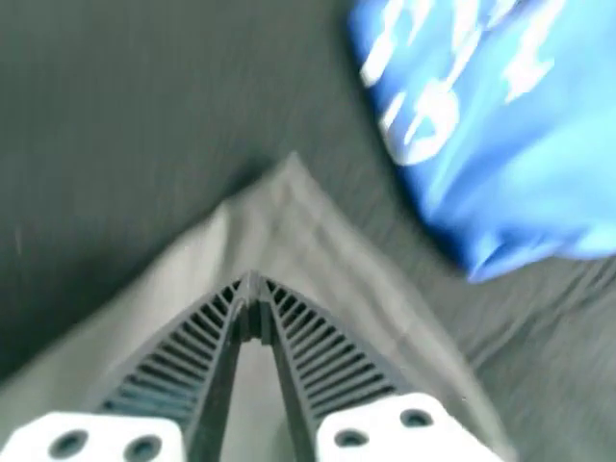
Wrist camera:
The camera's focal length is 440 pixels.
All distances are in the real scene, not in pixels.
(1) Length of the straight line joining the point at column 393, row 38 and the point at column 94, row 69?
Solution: 15.4 centimeters
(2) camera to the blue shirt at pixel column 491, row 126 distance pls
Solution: 19.4 centimeters
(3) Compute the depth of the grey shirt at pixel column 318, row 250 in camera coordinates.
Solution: 19.3 centimeters
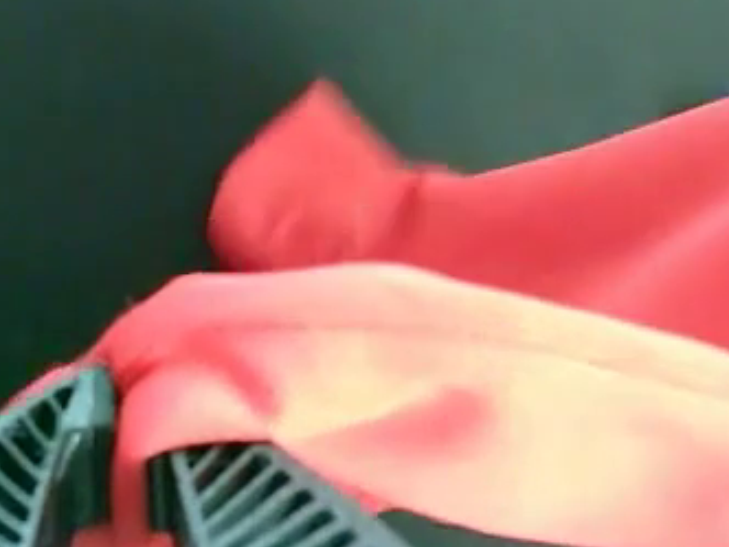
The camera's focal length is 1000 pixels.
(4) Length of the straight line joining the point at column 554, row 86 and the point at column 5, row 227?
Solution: 22.1 centimeters
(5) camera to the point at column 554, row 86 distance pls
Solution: 41.0 centimeters
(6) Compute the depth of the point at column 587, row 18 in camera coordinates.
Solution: 42.1 centimeters
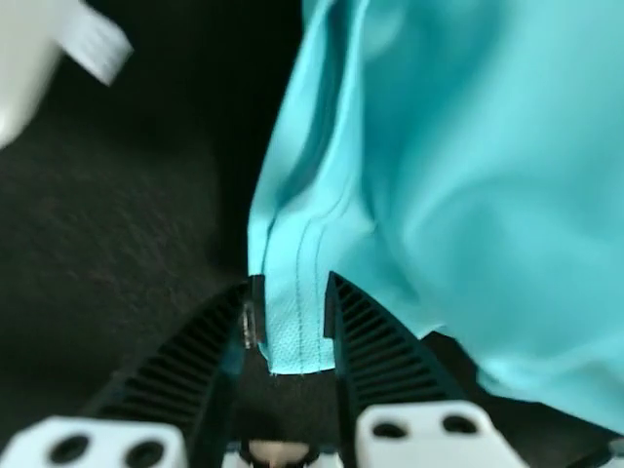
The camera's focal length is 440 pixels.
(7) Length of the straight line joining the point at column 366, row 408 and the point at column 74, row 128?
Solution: 12.5 centimeters
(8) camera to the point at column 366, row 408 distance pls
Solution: 8.3 centimeters
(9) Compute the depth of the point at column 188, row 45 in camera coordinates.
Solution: 13.3 centimeters
